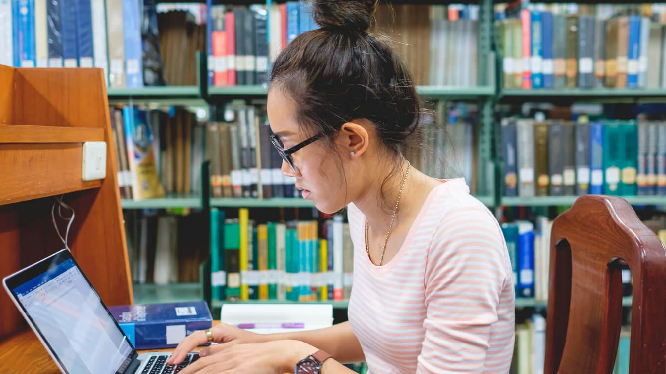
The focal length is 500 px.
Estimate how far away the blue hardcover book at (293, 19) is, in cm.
184.2
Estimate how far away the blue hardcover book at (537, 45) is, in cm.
185.5
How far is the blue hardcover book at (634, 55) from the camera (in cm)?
186.9
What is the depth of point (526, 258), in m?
1.89
